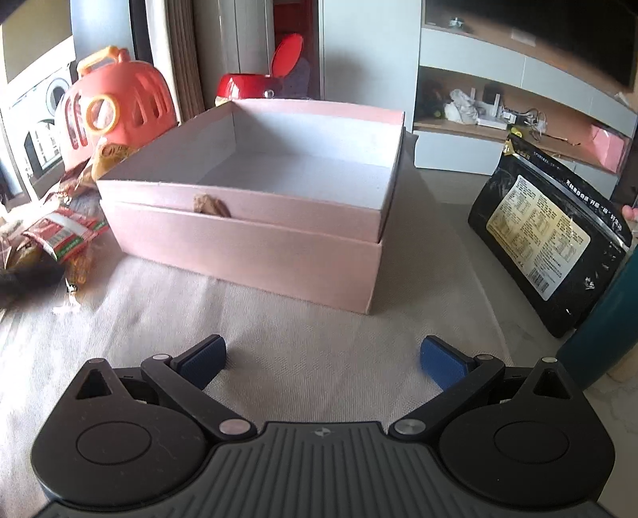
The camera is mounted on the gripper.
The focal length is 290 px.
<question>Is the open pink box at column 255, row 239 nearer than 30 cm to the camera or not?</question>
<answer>Yes</answer>
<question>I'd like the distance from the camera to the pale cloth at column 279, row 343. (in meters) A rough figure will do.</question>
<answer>0.16 m</answer>
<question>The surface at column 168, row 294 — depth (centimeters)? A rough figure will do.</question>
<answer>18 cm</answer>
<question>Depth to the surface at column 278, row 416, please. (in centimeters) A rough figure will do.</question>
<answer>13 cm</answer>
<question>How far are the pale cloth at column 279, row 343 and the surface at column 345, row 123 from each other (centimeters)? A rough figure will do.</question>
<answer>23 cm</answer>
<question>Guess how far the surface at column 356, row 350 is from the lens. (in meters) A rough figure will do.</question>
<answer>0.15 m</answer>
